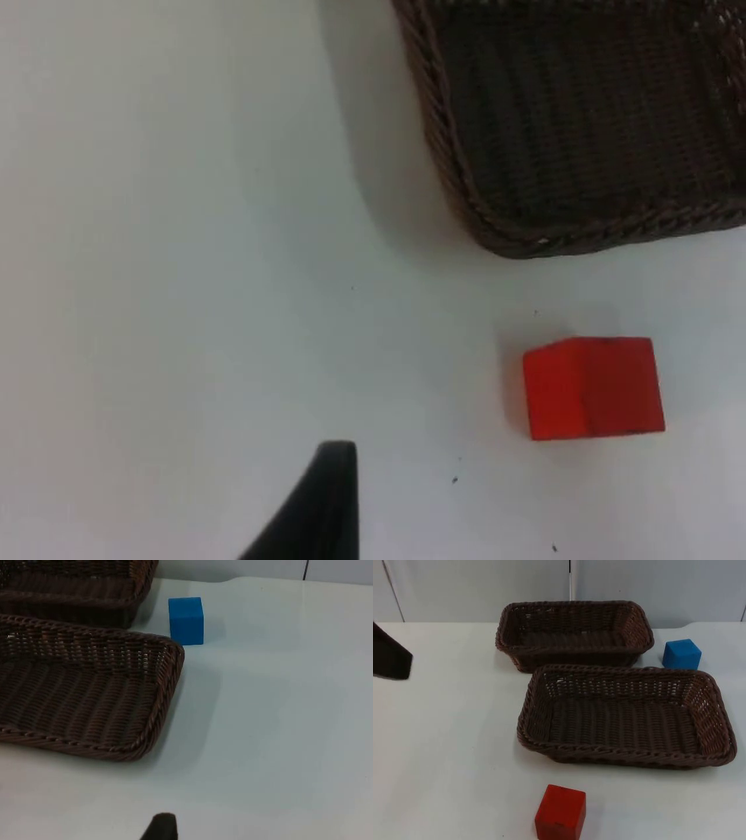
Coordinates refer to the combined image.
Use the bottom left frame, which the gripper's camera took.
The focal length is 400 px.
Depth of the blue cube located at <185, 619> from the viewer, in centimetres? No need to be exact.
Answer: 57 centimetres.
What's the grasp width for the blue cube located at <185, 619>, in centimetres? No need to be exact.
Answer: I'd put it at 5 centimetres.
